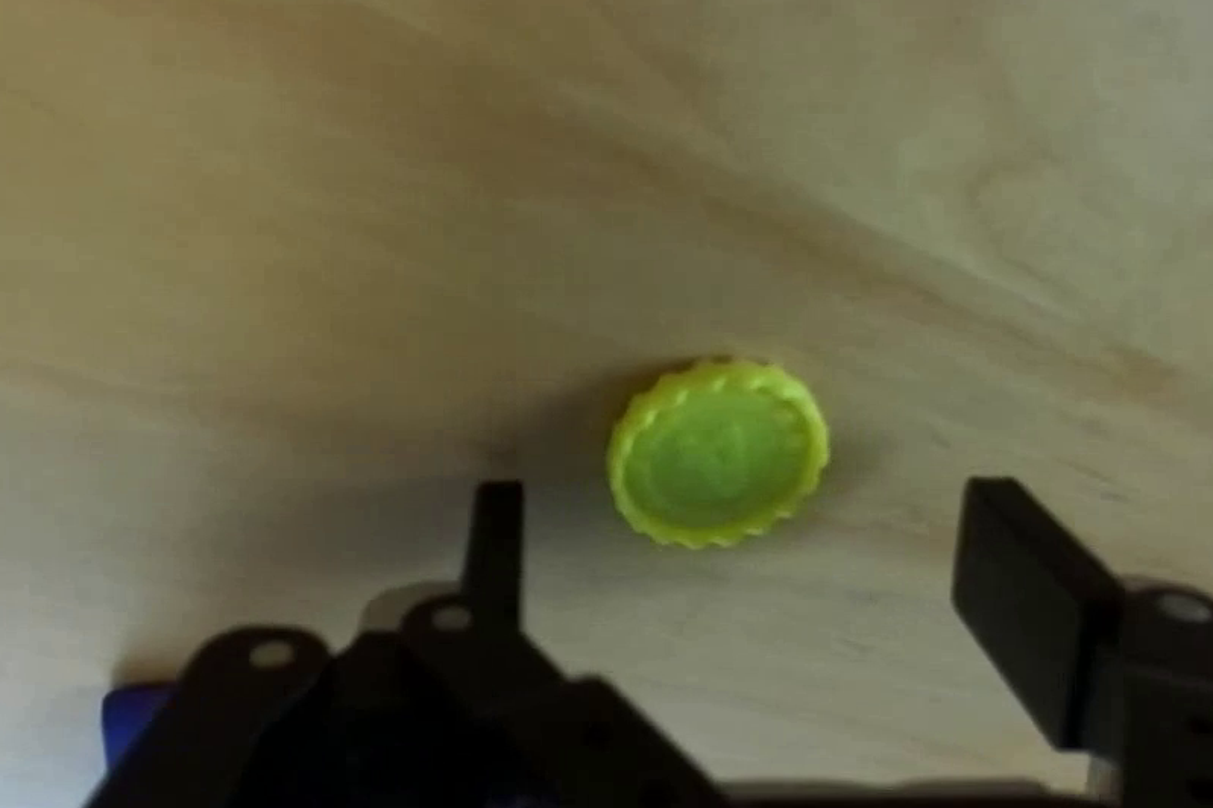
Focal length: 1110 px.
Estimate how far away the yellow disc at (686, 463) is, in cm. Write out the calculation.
Actual size: about 3.1 cm
Opposite edges: (612, 488), (821, 418)
Size in the image = sqrt((821 - 612)^2 + (488 - 418)^2) = 220 px
Distance = focal length * actual size / size in the image = 1110 * 3.1 / 220 = 15.6 cm
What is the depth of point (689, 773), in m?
0.089
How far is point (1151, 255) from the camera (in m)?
0.153
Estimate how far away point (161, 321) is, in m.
0.142
